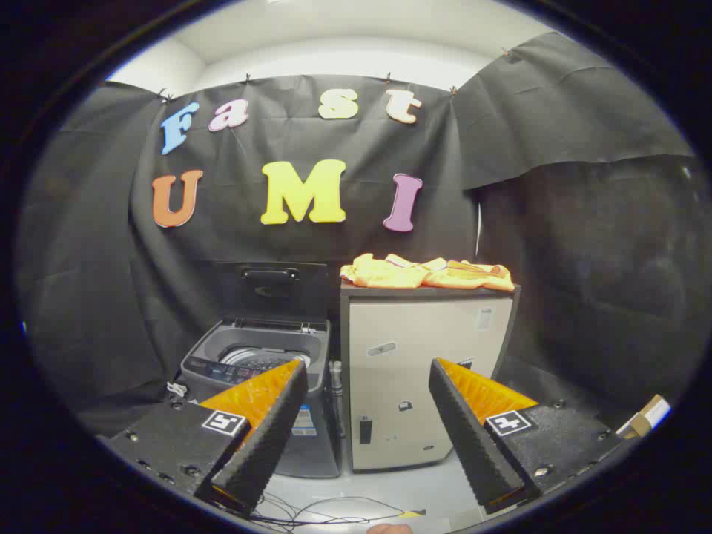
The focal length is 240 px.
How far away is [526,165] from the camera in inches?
22.73

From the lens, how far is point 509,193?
2.471ft

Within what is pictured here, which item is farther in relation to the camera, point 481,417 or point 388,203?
point 388,203

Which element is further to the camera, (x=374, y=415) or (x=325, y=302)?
(x=325, y=302)

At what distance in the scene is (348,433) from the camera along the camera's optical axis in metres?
0.51

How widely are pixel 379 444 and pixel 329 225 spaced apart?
949mm

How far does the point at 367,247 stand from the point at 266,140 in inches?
28.74

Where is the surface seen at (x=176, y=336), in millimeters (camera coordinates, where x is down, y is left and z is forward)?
(434, 1019, 992)

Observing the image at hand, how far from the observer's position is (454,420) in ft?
0.28

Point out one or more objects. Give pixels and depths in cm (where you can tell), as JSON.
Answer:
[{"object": "beige cabinet", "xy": [421, 371], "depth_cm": 45.6}, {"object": "pale floor", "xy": [410, 486]}, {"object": "washing machine", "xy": [259, 365], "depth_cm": 62.7}]

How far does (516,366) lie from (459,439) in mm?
991

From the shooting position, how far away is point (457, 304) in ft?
1.39

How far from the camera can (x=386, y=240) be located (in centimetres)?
103.1

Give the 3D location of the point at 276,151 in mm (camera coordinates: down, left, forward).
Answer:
(-571, 354, 881)

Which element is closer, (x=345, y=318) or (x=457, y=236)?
(x=345, y=318)

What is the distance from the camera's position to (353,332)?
1.426 ft

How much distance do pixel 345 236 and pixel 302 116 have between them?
0.69m

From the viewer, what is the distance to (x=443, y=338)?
43.9 centimetres
